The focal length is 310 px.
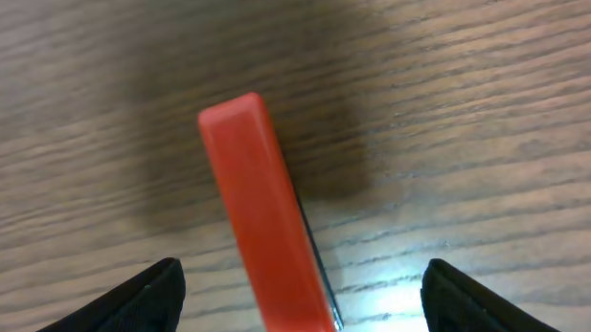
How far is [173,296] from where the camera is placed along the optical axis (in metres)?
0.09

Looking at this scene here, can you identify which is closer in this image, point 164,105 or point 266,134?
point 266,134

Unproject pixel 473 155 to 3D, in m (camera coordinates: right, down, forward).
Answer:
(0.073, -0.004, 0.125)

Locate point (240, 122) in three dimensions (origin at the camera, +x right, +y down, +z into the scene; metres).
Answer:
(-0.017, -0.013, 0.096)

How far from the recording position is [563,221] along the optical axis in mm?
126

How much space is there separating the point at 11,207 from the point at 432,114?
18.6 centimetres

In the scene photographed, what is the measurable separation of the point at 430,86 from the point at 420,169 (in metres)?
0.03

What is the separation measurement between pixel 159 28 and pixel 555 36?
0.16 m

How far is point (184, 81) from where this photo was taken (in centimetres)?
12.9

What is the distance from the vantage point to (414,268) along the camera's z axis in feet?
0.43

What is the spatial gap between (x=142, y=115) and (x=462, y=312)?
0.13 meters

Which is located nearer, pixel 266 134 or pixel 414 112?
pixel 266 134

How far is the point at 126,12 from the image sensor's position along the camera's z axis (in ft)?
0.42

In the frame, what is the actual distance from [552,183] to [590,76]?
0.146 ft

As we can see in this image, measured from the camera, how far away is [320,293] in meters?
0.10

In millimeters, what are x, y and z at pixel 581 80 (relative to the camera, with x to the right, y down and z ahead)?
(114, -34, 120)

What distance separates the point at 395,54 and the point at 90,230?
0.15m

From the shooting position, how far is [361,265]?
0.13 meters

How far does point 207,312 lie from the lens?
13.8 centimetres

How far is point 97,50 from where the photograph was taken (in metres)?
0.13

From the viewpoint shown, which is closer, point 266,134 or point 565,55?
point 266,134
